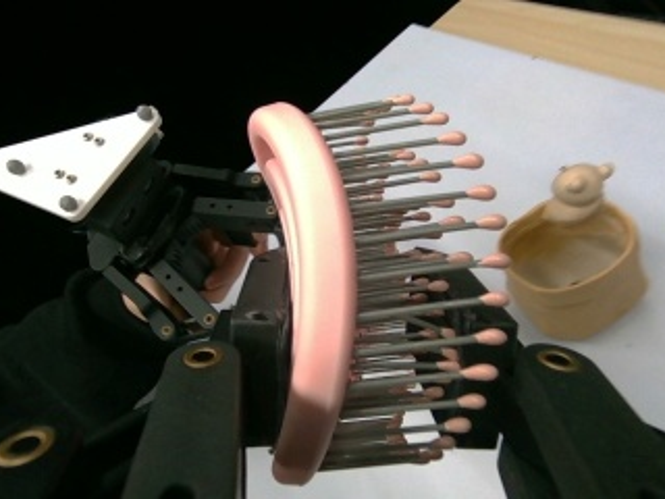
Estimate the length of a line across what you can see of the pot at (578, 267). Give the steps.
True size ~ 9.4 cm
Edge pixels: (550, 199), (599, 331)
Size in the image = sqrt((599 - 550)**2 + (331 - 199)**2) = 141 px
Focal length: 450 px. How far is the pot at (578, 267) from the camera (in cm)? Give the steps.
Distance = focal length * true size / size in the image = 450 * 9.4 / 141 = 30.0 cm
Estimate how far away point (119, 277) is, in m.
0.238
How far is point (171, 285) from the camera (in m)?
0.232
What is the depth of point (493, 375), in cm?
7.2
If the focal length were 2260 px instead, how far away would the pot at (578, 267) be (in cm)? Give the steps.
Distance = focal length * true size / size in the image = 2260 * 9.4 / 141 = 150.7 cm
